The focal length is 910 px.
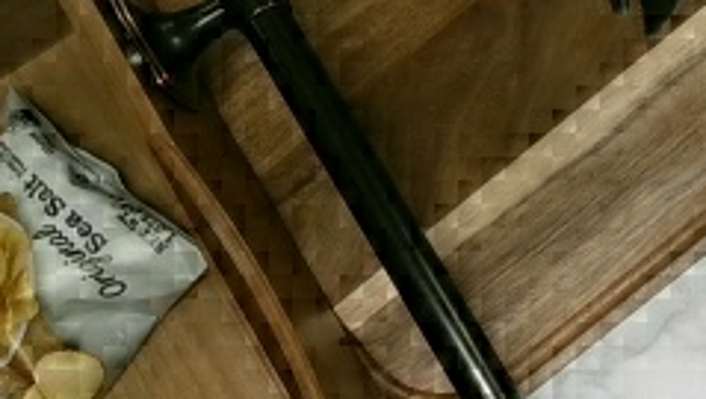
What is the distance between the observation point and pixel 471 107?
0.432 metres

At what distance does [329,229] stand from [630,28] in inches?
6.82

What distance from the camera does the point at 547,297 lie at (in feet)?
1.378

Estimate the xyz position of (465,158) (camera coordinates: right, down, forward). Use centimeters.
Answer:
(5.3, -2.0, 43.1)

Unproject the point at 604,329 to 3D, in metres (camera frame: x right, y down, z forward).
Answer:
(0.116, 0.060, 0.413)

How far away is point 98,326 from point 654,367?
0.253 meters

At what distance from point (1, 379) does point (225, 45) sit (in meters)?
0.178

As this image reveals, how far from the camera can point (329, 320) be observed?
1.360 feet

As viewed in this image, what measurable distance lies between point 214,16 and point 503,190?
6.01 inches

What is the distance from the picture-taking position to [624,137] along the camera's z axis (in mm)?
418

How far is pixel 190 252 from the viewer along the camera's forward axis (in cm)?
40.1

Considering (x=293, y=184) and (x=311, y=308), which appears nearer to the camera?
(x=311, y=308)

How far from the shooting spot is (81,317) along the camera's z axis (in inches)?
16.18

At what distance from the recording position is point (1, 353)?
40.5 centimetres

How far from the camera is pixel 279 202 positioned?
44.7 cm

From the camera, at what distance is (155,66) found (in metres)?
0.377

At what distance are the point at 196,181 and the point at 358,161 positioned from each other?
0.064 m

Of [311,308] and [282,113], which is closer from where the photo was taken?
[311,308]

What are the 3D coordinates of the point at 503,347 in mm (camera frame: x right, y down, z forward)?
(70, 69, 423)

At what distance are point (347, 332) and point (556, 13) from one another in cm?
18.2
